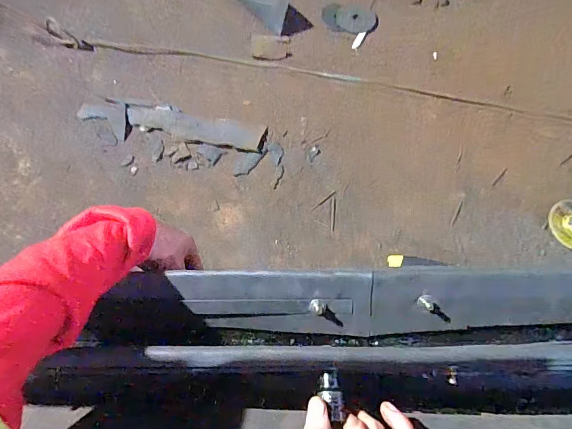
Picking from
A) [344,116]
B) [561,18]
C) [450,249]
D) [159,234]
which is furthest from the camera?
[561,18]

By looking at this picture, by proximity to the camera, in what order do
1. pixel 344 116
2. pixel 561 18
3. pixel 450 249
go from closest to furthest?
pixel 450 249
pixel 344 116
pixel 561 18

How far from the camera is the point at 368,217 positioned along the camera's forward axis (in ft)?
2.400

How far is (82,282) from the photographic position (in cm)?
30.9

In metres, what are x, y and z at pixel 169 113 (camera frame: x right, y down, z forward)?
(-0.235, -0.203, 0.781)

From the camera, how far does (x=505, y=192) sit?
0.755 metres

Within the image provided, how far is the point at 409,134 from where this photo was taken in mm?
803

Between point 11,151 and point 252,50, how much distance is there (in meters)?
0.531

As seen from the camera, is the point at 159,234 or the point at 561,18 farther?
the point at 561,18

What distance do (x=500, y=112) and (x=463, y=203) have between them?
0.217 m

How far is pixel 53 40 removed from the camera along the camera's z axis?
0.814 metres

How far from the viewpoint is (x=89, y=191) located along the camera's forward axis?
73.1cm

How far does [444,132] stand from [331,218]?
296mm

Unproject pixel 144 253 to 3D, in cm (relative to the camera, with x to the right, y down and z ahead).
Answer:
(-14.4, 3.9, 39.4)

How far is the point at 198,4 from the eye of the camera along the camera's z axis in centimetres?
90.2

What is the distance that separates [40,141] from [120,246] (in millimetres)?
555

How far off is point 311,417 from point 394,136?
0.608m

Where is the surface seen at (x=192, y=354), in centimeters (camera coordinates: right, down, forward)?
(-7.7, 11.5, 32.0)

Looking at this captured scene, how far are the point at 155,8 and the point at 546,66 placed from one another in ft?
2.807

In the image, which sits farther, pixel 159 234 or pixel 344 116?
pixel 344 116

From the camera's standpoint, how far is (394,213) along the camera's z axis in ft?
2.421

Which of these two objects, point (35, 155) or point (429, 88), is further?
point (429, 88)

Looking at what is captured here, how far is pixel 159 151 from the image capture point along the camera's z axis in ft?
2.496
